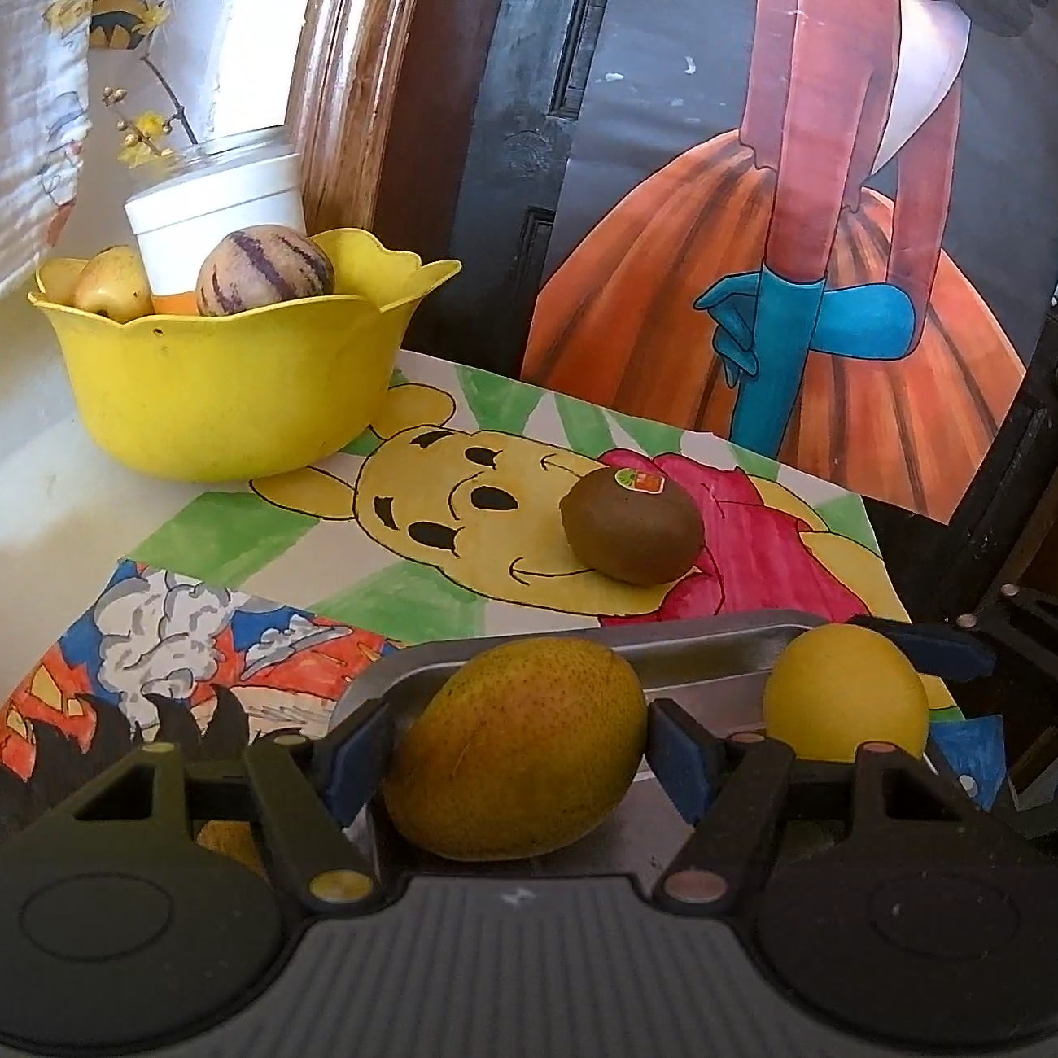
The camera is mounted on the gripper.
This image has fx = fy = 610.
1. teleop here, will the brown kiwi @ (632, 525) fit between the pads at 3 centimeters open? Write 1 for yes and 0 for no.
0
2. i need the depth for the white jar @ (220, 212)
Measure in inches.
7.4 inches
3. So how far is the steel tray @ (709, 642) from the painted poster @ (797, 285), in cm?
49.7 centimeters
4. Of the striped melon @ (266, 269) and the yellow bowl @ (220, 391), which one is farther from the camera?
the yellow bowl
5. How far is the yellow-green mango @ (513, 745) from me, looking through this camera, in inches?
4.8 inches
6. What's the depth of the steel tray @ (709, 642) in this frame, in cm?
21.5 centimeters
